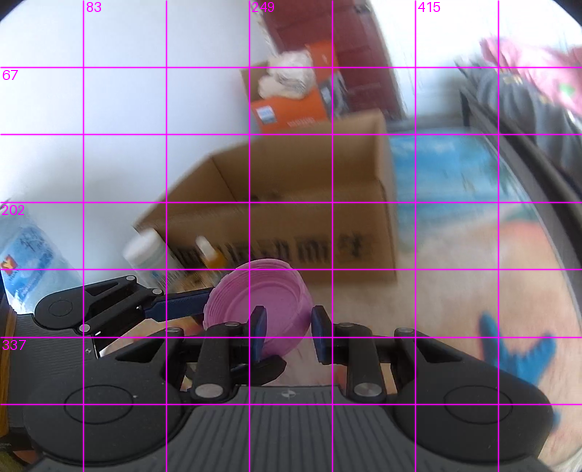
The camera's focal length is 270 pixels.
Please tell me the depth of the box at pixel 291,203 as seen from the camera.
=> Depth: 21.4cm.
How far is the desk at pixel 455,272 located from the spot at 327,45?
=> About 147.2cm, straight-line.
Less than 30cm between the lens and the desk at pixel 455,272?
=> yes
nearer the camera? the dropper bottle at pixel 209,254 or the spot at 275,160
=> The dropper bottle at pixel 209,254.
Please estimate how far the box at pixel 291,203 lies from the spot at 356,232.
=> My estimate is 5.7cm.
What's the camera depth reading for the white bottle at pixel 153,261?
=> Depth: 27.8cm.
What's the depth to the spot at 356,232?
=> Its depth is about 21.7cm.
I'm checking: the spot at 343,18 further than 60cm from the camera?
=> yes
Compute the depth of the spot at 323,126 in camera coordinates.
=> 36.4cm, roughly.
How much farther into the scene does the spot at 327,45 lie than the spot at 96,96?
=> 49.7cm behind.
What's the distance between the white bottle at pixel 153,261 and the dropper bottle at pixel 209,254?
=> Around 8.3cm, point to point.
